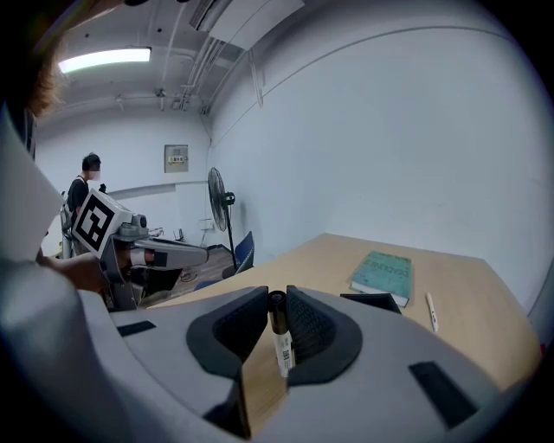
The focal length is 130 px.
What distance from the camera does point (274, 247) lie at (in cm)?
130.4

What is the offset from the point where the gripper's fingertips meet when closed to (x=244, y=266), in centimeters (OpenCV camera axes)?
(-14.2, 14.9, 45.0)

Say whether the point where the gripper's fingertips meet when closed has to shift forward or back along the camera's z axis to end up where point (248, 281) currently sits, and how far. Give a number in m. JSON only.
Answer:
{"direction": "forward", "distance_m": 0.312}

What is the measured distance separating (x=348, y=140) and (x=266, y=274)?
82.7 cm

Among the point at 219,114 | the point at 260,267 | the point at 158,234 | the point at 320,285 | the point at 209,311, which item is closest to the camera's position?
the point at 209,311

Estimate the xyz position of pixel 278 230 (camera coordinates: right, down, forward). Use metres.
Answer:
(0.003, 0.085, 1.223)

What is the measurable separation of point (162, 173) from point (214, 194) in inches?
54.83

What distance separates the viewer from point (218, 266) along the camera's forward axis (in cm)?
189.4

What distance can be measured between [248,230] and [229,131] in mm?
1445

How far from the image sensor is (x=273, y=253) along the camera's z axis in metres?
1.335

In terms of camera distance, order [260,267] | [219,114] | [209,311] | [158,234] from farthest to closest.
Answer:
[219,114]
[158,234]
[260,267]
[209,311]

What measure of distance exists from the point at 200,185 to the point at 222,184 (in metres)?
1.193

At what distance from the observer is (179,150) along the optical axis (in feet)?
6.215

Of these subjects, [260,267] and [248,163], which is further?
[248,163]

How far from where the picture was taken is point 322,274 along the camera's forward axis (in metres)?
0.427

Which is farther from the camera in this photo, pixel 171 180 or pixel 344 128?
pixel 171 180

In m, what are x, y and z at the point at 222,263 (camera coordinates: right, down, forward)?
(-0.907, 0.681, 1.977)

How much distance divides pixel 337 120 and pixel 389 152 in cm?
36.7

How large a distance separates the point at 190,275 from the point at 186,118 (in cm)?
283.7

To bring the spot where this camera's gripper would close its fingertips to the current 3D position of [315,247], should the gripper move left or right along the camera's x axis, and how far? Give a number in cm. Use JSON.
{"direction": "right", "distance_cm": 20.2}

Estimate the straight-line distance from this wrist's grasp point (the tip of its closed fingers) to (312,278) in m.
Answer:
0.360

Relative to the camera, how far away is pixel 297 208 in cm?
101.6

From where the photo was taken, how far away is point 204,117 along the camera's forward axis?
203.9 centimetres

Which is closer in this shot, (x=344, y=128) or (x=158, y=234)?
(x=344, y=128)

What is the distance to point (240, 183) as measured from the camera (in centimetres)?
158.3

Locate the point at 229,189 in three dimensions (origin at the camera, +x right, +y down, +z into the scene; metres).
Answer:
(-0.706, -0.478, 1.826)

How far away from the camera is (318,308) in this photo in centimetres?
6.8
